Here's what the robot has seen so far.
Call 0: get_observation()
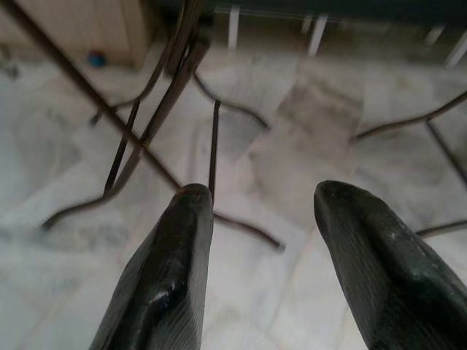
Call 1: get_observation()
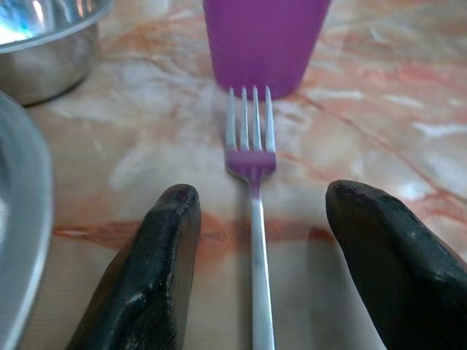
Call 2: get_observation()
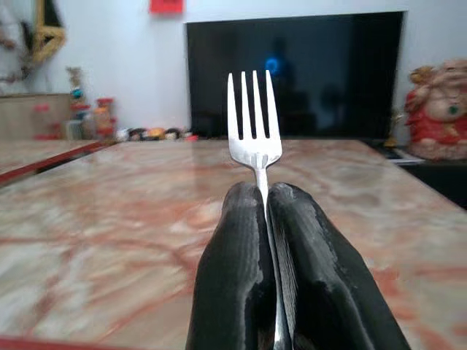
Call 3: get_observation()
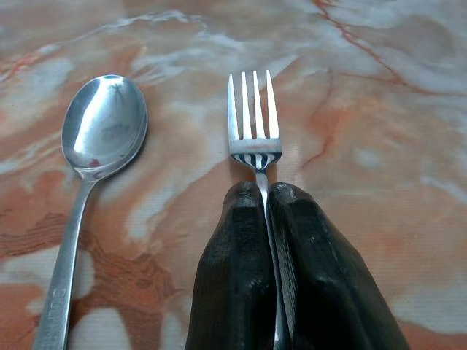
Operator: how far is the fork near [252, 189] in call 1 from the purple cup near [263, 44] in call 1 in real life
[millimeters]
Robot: 70
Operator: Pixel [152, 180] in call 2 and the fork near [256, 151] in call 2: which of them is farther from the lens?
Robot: pixel [152, 180] in call 2
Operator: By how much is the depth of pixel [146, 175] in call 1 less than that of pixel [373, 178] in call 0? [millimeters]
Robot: 848
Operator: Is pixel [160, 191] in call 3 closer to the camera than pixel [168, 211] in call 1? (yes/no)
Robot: No
